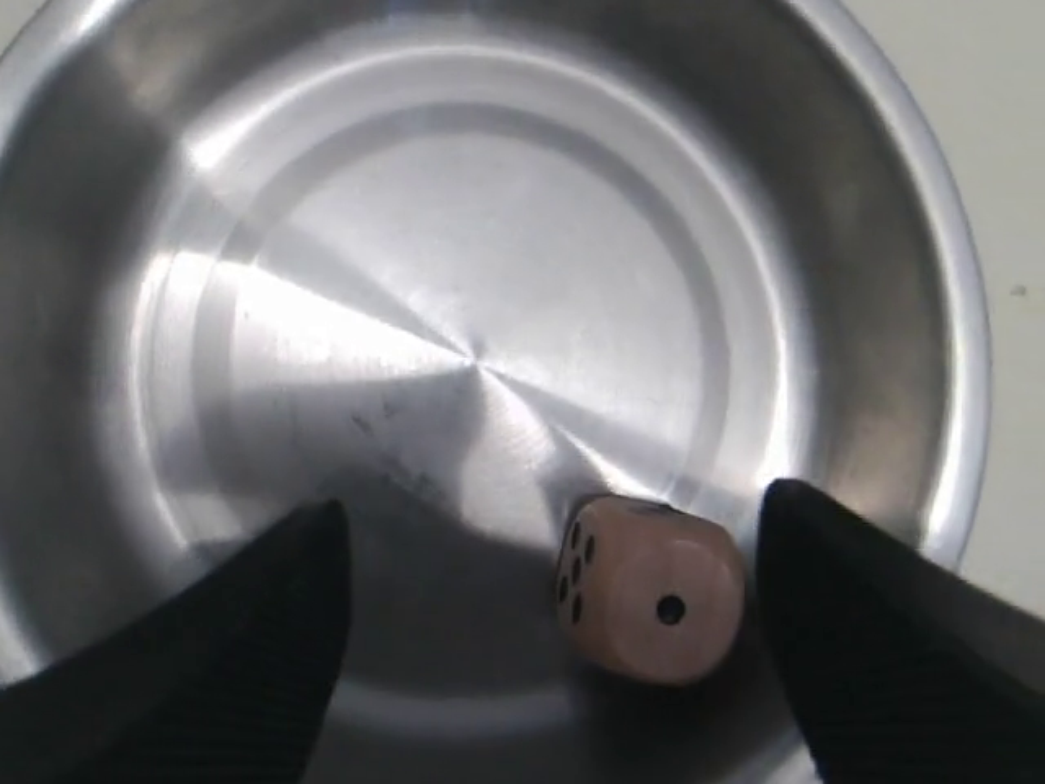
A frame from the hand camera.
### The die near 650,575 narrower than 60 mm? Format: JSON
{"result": true}

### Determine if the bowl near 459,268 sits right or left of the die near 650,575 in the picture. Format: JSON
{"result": "left"}

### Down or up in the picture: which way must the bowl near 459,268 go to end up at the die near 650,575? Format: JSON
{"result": "down"}

